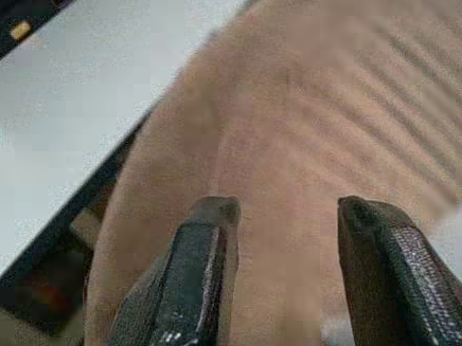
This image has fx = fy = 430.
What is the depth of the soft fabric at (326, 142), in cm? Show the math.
Physical size ≈ 25.8 cm
Edge pixels: (194, 58), (439, 215)
Size in pixels = √((439 − 194)² + (215 − 58)²) = 291 px
Depth = focal length × physical size ÷ size in pixels = 430 × 25.8 ÷ 291 = 38.1 cm
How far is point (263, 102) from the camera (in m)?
0.356
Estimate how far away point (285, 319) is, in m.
0.266
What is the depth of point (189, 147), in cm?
32.6
